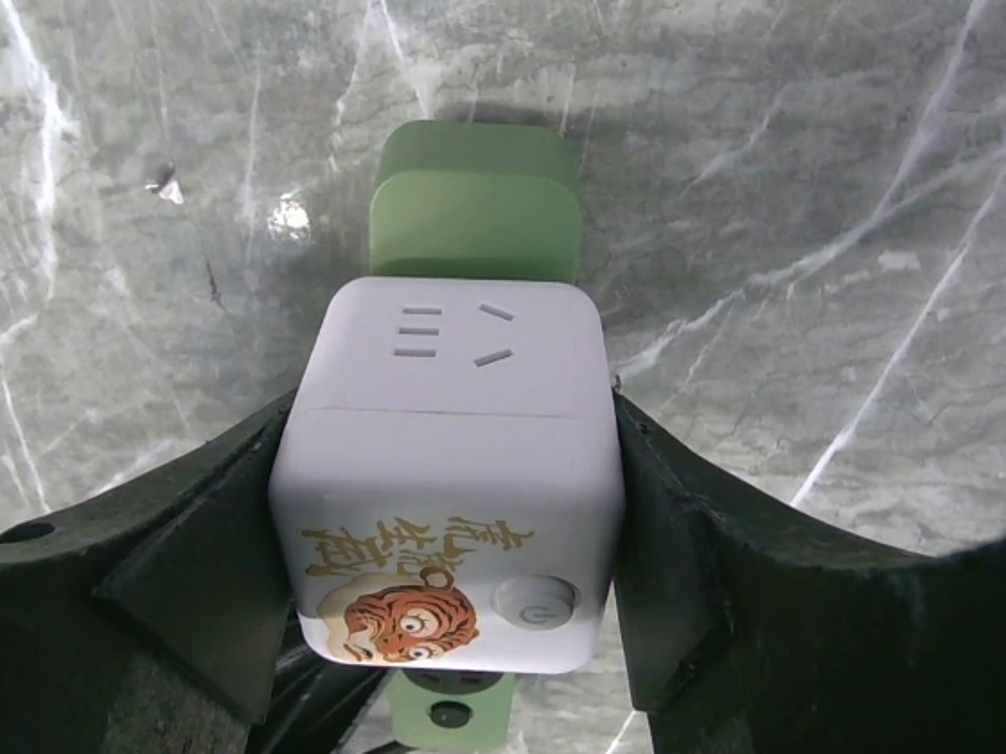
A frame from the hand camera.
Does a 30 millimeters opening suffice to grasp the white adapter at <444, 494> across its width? Nope.
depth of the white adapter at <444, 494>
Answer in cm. 11.0 centimeters.
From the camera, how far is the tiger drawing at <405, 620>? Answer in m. 0.125 meters.
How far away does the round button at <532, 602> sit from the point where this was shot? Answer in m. 0.120 meters.
